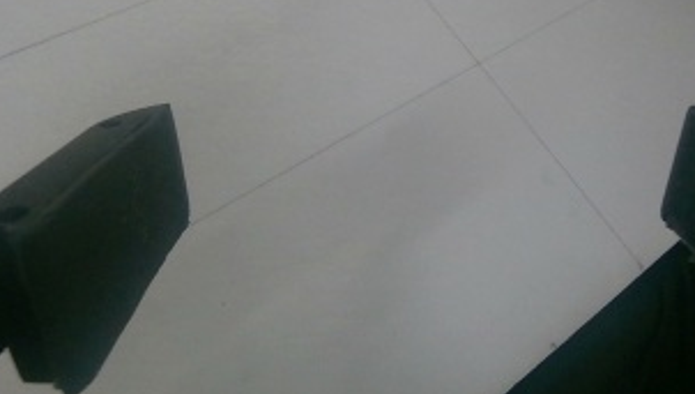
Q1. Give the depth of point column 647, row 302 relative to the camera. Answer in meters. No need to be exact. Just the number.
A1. 0.18

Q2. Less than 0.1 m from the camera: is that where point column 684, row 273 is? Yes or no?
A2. no

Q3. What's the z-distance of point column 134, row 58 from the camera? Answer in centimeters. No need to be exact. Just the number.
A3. 20

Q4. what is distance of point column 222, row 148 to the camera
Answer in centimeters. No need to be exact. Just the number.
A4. 19

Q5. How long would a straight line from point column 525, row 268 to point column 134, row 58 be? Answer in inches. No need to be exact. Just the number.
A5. 7

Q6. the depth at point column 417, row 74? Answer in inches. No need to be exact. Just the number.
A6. 8

